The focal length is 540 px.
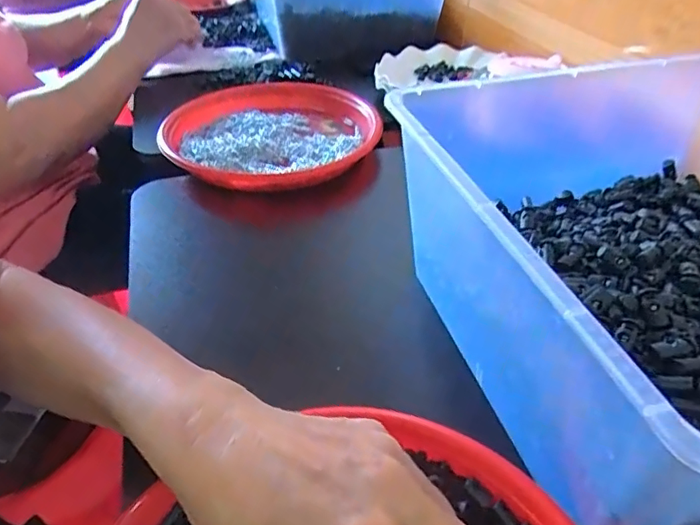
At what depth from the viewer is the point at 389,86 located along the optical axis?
2.245ft

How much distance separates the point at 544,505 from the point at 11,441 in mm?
579

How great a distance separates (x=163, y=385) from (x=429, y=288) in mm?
222

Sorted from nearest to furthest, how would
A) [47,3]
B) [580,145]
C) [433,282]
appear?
[433,282], [580,145], [47,3]

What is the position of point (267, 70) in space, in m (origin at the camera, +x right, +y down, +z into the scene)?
(-0.122, -0.284, 0.794)

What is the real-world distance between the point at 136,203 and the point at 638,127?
0.50 metres

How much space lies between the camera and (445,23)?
903 millimetres

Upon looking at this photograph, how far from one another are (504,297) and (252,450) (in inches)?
5.59

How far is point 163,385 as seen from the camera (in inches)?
9.64

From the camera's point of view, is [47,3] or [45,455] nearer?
[45,455]

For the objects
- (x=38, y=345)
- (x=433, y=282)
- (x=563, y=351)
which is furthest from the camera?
(x=433, y=282)

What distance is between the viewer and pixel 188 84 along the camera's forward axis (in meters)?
0.76

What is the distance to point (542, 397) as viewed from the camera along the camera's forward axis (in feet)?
0.87

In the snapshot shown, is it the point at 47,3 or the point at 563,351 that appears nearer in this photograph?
the point at 563,351

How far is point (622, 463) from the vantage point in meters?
0.21

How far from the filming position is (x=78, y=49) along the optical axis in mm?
894

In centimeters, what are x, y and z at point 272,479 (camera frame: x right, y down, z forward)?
(-2.9, 8.2, 20.1)

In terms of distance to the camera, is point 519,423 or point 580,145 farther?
point 580,145

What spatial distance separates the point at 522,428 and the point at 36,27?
0.98m

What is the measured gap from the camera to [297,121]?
653 millimetres

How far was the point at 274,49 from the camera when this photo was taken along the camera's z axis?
0.85m

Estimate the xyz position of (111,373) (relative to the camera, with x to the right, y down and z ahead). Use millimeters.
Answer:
(-116, 54, 260)

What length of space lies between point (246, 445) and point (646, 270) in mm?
238
